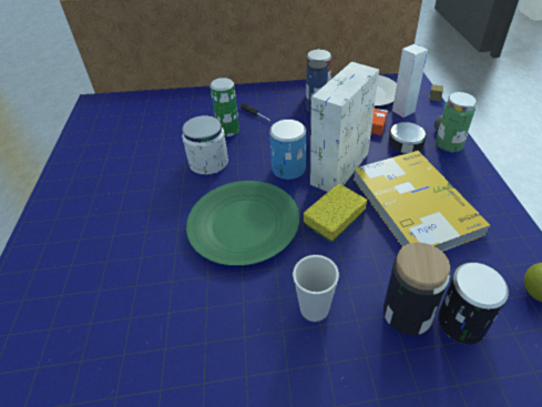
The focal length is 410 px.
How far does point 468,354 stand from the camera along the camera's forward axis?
23.78 inches

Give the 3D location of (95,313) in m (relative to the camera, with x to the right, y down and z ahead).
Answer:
(-0.271, 0.170, 0.701)

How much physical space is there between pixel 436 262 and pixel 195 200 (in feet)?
1.62

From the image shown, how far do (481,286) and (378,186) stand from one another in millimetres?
309

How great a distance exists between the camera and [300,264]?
2.057 ft

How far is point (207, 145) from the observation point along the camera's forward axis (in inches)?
33.63

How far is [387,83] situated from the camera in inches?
44.29

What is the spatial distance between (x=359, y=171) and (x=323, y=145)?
12.0 centimetres

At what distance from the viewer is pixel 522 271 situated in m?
0.69

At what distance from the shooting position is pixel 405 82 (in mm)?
967

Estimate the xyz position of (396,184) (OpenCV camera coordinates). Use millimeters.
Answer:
(257, -39, 816)

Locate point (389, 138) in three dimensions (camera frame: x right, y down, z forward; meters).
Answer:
(0.282, -0.155, 0.942)

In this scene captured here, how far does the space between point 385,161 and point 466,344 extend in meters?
0.40

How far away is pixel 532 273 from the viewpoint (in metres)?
0.64

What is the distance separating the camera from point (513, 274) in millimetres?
689

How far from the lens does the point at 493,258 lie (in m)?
0.71

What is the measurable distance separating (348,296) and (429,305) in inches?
5.93
